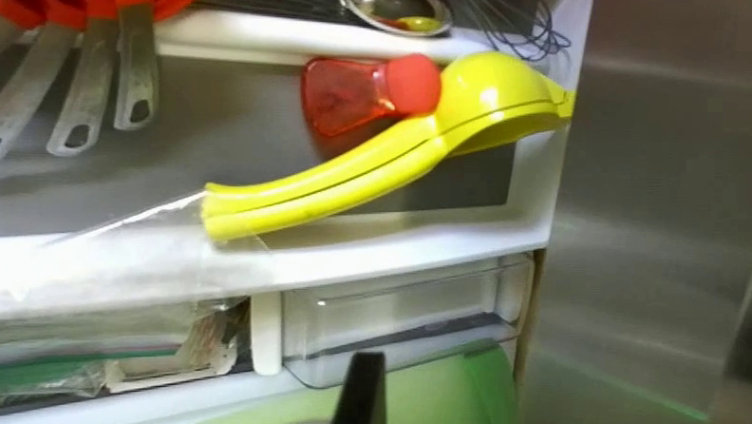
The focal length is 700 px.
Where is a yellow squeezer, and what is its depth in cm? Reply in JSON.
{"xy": [503, 104], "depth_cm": 38.5}
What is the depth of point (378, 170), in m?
0.39
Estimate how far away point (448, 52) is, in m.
0.41
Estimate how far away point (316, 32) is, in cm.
36.7
